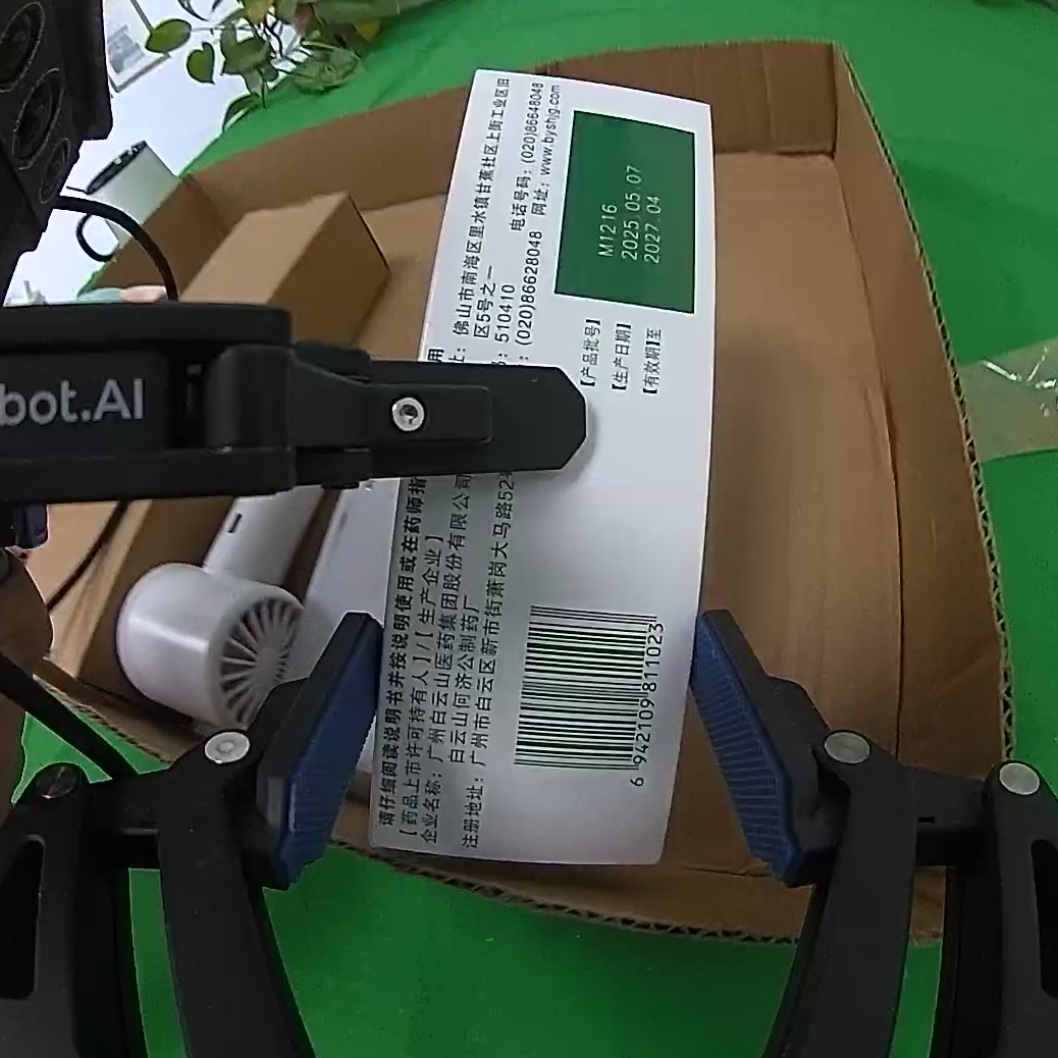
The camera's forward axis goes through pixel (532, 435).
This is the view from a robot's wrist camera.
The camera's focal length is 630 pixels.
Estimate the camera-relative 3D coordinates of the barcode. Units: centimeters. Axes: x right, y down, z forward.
(0.9, 3.9, 11.9)
